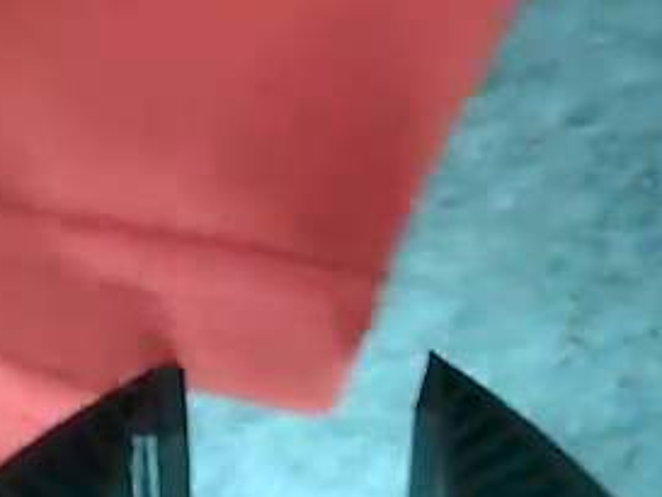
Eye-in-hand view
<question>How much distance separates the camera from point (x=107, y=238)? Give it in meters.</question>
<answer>Looks like 0.123 meters.</answer>
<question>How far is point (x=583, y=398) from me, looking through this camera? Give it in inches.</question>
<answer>About 6.1 inches from the camera.</answer>
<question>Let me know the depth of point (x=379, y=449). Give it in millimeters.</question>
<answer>That's 151 millimeters.</answer>
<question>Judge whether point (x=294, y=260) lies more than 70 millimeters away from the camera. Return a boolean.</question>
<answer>true</answer>
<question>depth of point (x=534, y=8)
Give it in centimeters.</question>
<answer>Maybe 12.3 centimeters.</answer>
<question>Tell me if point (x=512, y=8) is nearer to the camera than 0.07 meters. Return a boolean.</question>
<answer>false</answer>
